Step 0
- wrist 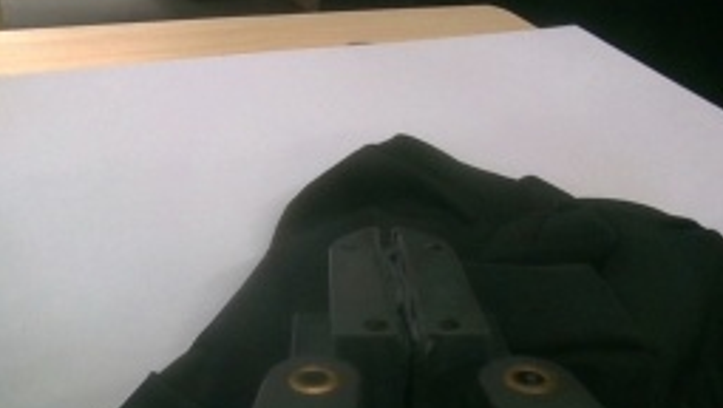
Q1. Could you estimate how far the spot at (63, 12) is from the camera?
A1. About 171.3 cm

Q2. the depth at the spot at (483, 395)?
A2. About 6.9 cm

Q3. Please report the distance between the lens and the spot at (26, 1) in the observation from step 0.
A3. About 157.5 cm

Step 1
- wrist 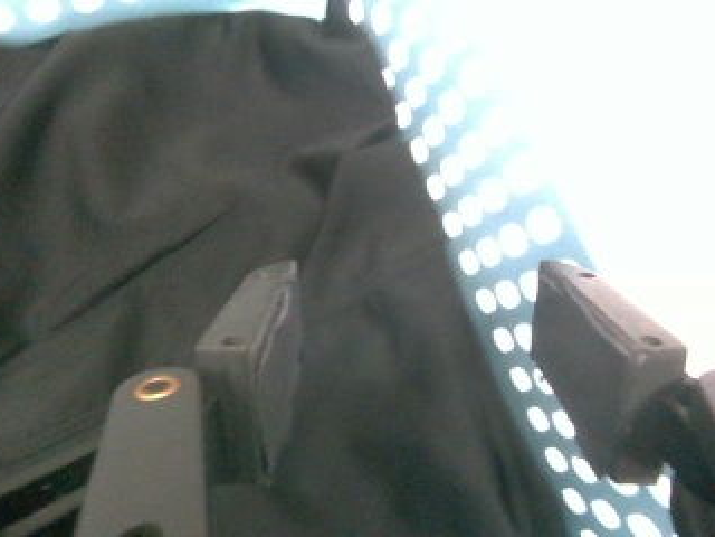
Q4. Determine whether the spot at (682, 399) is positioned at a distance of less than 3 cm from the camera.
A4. Nope

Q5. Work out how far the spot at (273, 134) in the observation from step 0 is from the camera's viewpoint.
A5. About 35.5 cm

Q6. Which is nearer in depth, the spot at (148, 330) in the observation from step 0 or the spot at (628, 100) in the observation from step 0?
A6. The spot at (148, 330) in the observation from step 0

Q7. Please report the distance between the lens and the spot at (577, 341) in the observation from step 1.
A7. About 8.8 cm

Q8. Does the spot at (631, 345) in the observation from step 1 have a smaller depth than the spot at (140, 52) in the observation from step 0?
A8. Yep

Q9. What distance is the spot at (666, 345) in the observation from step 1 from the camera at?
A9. About 7.0 cm

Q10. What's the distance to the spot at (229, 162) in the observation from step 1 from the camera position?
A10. About 18.6 cm

